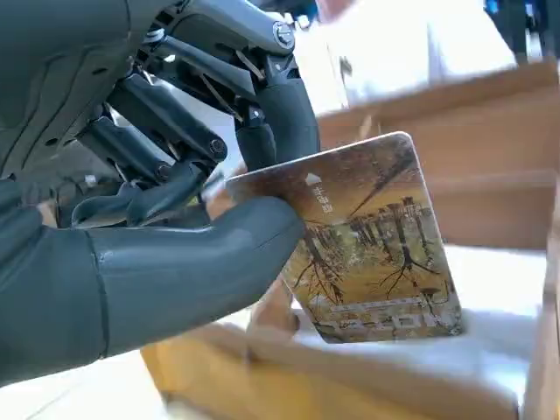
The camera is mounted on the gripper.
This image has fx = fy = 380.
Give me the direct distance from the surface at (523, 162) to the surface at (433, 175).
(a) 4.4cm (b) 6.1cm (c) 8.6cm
(a)
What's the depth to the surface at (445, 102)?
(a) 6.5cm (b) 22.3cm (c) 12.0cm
(b)
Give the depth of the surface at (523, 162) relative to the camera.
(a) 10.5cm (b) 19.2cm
(b)
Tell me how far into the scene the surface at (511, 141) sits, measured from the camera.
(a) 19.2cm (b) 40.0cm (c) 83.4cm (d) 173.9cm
(a)
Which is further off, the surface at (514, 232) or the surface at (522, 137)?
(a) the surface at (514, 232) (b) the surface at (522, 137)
(b)
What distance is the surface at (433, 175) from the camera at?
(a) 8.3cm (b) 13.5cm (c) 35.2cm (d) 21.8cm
(d)
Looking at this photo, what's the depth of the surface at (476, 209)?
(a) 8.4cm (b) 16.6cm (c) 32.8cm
(b)
